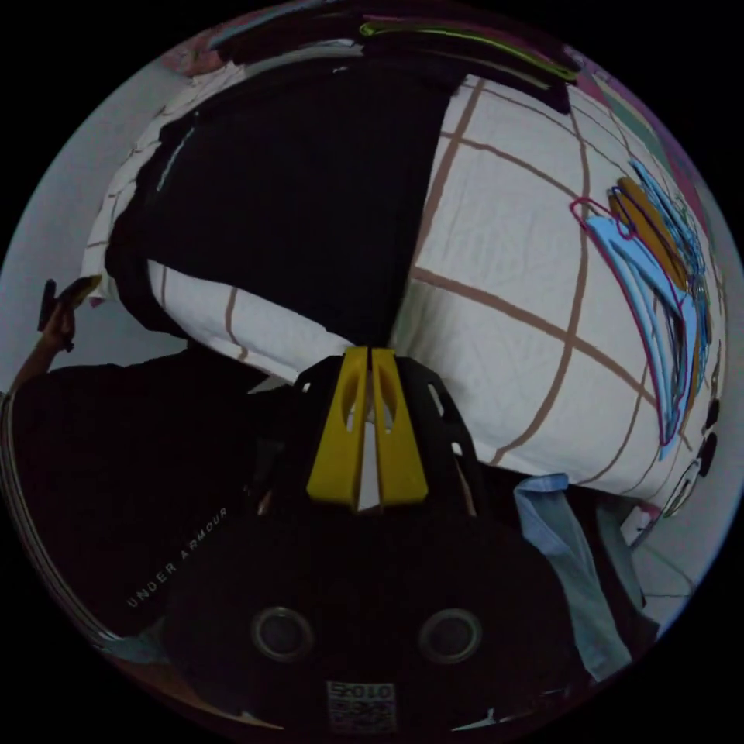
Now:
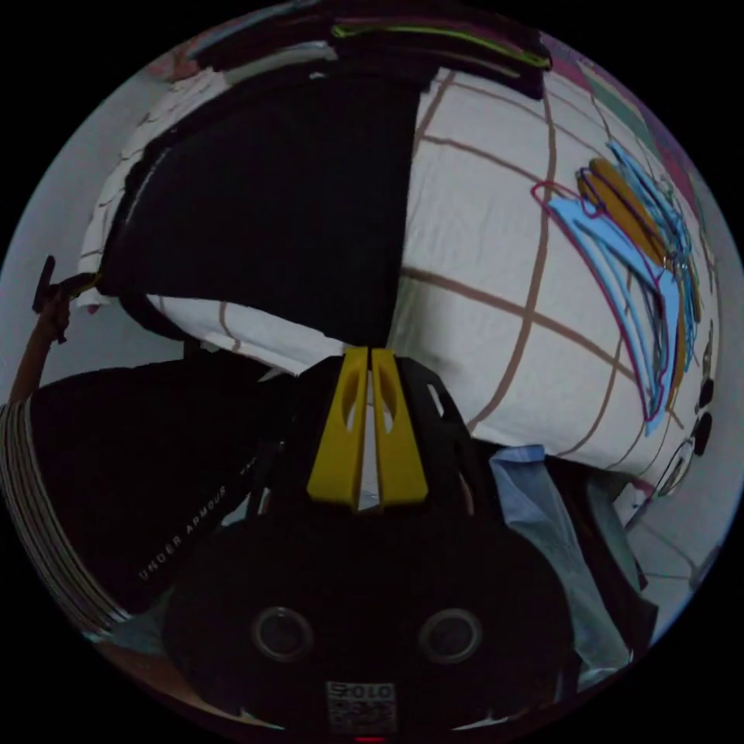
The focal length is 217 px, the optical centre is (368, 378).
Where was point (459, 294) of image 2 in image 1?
[503, 313]
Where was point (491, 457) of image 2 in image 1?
[516, 487]
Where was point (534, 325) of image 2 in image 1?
[574, 349]
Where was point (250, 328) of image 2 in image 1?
[260, 336]
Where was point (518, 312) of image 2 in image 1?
[560, 336]
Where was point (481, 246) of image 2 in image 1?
[526, 262]
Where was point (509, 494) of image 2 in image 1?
[533, 526]
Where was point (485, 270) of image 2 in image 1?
[529, 287]
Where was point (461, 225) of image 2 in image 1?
[505, 236]
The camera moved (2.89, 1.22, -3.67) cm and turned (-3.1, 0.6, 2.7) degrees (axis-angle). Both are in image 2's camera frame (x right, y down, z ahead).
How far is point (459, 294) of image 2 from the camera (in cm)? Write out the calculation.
Same point in image 1: (503, 313)
Lens distortion: too large to triangulate
Depth ≈ 23.0 cm
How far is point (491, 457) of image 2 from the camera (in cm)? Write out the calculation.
Same point in image 1: (516, 487)
Lens distortion: too large to triangulate
Depth ≈ 32.5 cm
